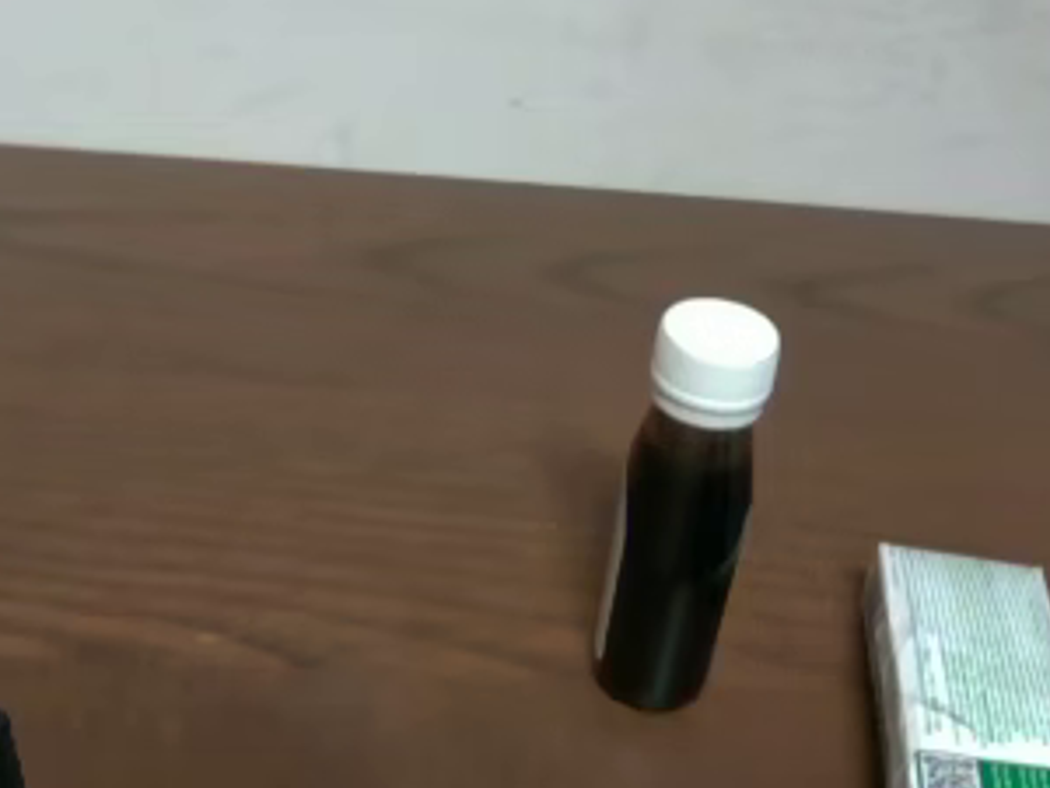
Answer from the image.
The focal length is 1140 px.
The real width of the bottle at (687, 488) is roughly 3.2 cm.
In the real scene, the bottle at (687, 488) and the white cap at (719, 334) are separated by 4.0 cm, point to point.
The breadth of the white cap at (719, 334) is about 2.7 cm.
